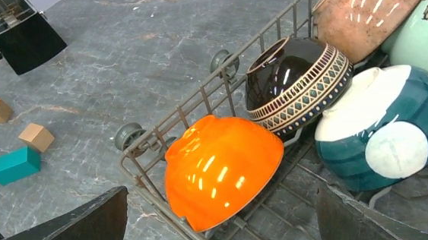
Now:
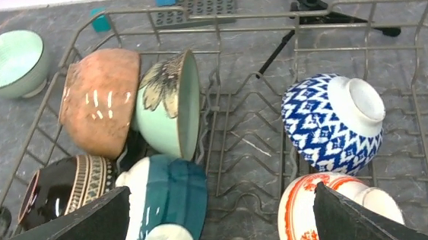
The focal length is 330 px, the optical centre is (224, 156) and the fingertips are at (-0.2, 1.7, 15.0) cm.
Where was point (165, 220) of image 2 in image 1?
[413, 120]
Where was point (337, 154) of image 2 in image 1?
out of view
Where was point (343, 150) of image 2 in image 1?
out of view
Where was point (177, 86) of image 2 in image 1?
out of view
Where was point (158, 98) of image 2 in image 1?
out of view
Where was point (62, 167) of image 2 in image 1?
[309, 44]
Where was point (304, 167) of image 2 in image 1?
out of view
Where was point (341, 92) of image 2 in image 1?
out of view
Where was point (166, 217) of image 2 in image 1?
[416, 118]
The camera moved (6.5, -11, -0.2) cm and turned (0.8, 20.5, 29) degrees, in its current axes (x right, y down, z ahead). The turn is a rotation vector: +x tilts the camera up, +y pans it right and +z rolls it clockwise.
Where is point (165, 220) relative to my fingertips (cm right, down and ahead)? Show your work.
Same point in image 1: (413, 120)
Lens distortion: small
Corrected for the turn = (413, 120) rotated by (-0.8, -20.5, -29) degrees = (248, 78)
Parallax in y = 78 - 220 = -142 px
Pixels from centre = 78 - 156 = -78 px
Depth = (focal length × move down - pixels from centre × move ahead) / parallax = (330 × (-11) - (-78) × (-0.2)) / (-142) = (-3630 - 15.6) / (-142) = -3645.6 / (-142) = 25.7 cm
Right of the camera ≈ -4.7 cm
Down from the camera ≈ 5.1 cm
From the fingertips = (right, down, depth) - fingertips = (-4.7, 5.1, 25.7) - (-0.2, 1.7, 15.0) = (-4.5, 3.4, 10.7) cm
Would the fingertips close on that exact spot? no
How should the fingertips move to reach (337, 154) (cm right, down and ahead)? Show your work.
Same point in image 1: out of view, so can't triangulate
Depth ≈ 29.9 cm
Right of the camera = (x - centre x) × depth / focal length = (337 - 224) × 29.9 / 330 = 10.2 cm
Down from the camera = (y - centre y) × depth / focal length = (154 - 156) × 29.9 / 330 = -0.2 cm
From the fingertips = (right, down, depth) - fingertips = (10.2, -0.2, 29.9) - (-0.2, 1.7, 15.0) = (10.4, -1.9, 14.9) cm
Would the fingertips close on that exact spot? no
